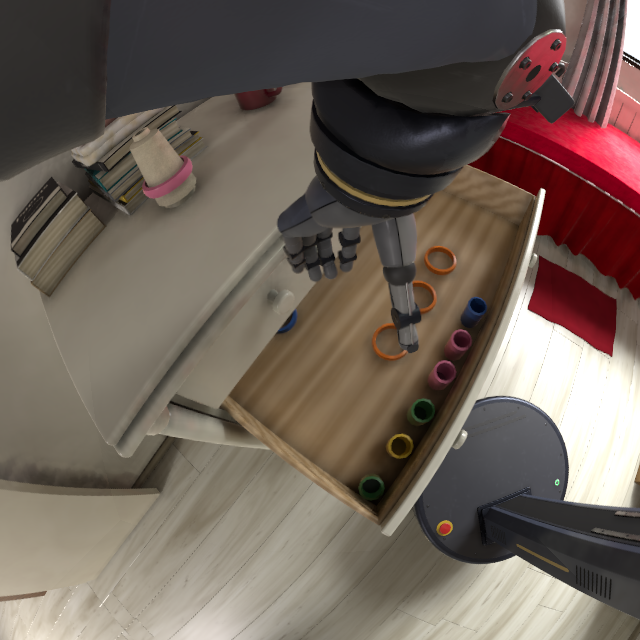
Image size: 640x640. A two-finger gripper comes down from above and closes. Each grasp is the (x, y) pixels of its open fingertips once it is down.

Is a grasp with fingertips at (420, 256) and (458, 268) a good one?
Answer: Yes

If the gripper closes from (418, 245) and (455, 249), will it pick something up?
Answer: No

